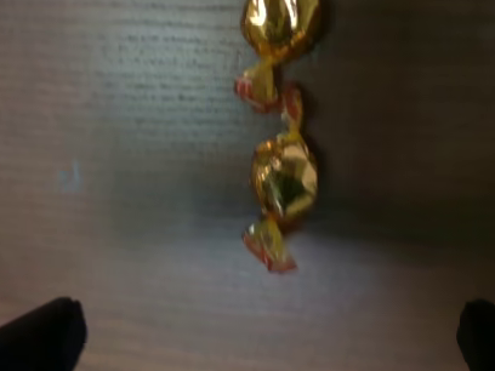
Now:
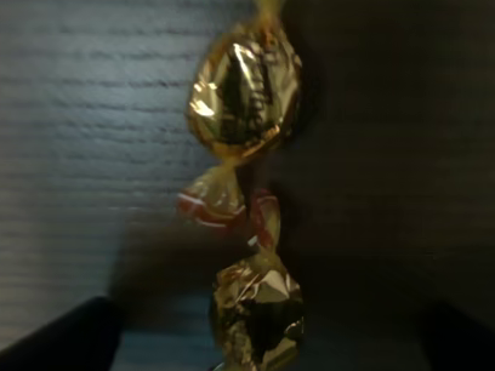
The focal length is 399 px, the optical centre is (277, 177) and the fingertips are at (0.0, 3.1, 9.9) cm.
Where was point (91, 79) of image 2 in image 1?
[171, 4]
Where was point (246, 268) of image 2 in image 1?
[277, 139]
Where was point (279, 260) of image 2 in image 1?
[301, 136]
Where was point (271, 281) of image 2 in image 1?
[294, 149]
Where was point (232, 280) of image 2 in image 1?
[266, 150]
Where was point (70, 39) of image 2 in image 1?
out of view
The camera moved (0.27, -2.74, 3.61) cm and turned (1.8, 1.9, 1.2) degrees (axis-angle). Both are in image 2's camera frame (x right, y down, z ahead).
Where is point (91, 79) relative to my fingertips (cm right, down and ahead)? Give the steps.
Match in image 1: (171, 4)
Lens distortion: small
Corrected for the turn = (171, 4) rotated by (-1.8, -1.9, -1.2) degrees = (155, 20)
Disparity in x = 155 - 91 = 64 px
Pixels from centre = 155 - 277 = -122 px
Depth = (focal length · move right - pixels from centre · move ahead) / disparity = (399 · 0.27 - (-122) · 3.61) / 64 = (107.73 - (-440.42)) / 64 = 548.15 / 64 = 8.6 cm
Right of the camera = (x - centre x) · depth / focal length = (91 - 277) · 8.6 / 399 = -4.0 cm
Down from the camera = (y - centre y) · depth / focal length = (79 - 177) · 8.6 / 399 = -2.1 cm
Offset = (right, down, depth) - fingertips = (-4.0, -2.1, 8.6) - (0.0, 3.1, 9.9) = (-4.0, -5.2, -1.3) cm
Between the fingers? no
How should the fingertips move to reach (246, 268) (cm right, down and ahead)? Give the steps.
Match in image 1: (277, 139)
Lens distortion: small
Corrected for the turn = (277, 139) rotated by (-1.8, -1.9, -1.2) degrees = (263, 152)
Disparity in y = 152 - 268 = -116 px
Pixels from centre = 152 - 177 = -25 px
Depth = (focal length · move down - pixels from centre · move ahead) / disparity = (399 · (-2.74) - (-25) · 3.61) / (-116) = (-1093.26 - (-90.25)) / (-116) = -1003.01 / (-116) = 8.6 cm
Right of the camera = (x - centre x) · depth / focal length = (246 - 277) · 8.6 / 399 = -0.7 cm
Down from the camera = (y - centre y) · depth / focal length = (268 - 177) · 8.6 / 399 = 2.0 cm
Offset = (right, down, depth) - fingertips = (-0.7, 2.0, 8.6) - (0.0, 3.1, 9.9) = (-0.7, -1.1, -1.3) cm
Between the fingers? maybe
